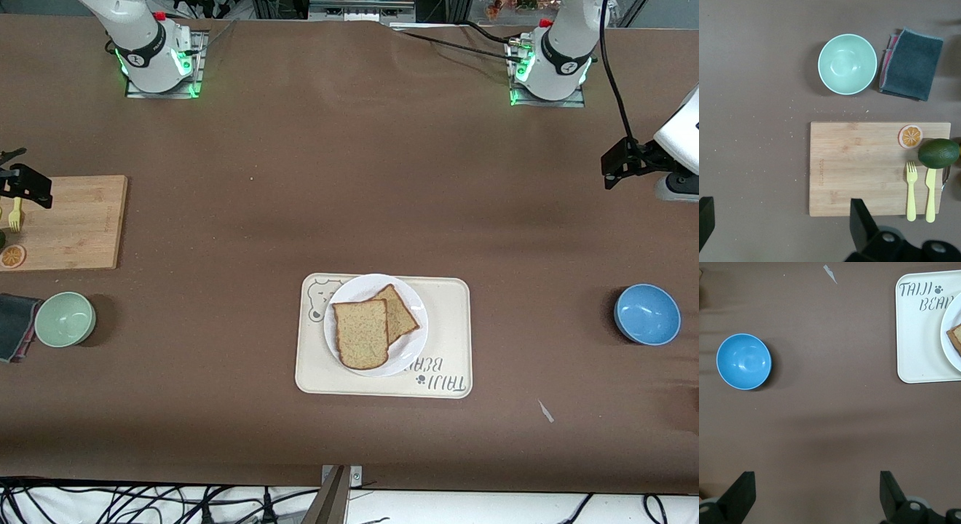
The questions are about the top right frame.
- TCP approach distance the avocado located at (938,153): 31.8 cm
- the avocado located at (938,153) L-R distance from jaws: 31.0 cm to the right
